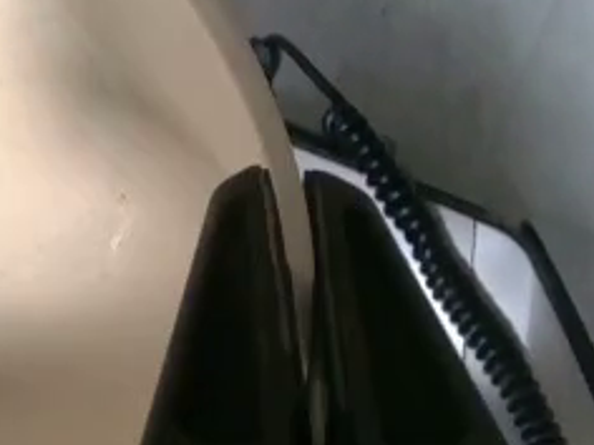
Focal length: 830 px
In this image, the depth of the spot at (x=549, y=340) is roughly 47 centimeters.
Between the spot at (x=532, y=250) and the spot at (x=406, y=41), the lens is nearest to the spot at (x=532, y=250).
The depth of the spot at (x=527, y=363) is 46 centimeters.
The vector from the spot at (x=527, y=363) to the spot at (x=549, y=340) has a length of 2 centimeters.
From the lens, the spot at (x=590, y=6) is about 67 centimeters away.
The spot at (x=451, y=167) sits 70 centimeters from the camera.
From the viewpoint of this photo, the spot at (x=524, y=167) is 69 centimeters away.
